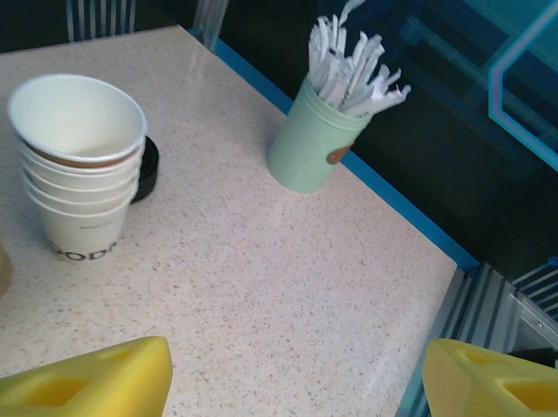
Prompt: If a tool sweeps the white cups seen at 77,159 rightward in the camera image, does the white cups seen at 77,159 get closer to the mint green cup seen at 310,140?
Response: yes

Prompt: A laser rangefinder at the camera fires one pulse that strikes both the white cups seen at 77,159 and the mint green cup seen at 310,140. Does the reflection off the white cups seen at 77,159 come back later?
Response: no

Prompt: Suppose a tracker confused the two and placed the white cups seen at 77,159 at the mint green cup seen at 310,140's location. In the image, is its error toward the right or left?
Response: right

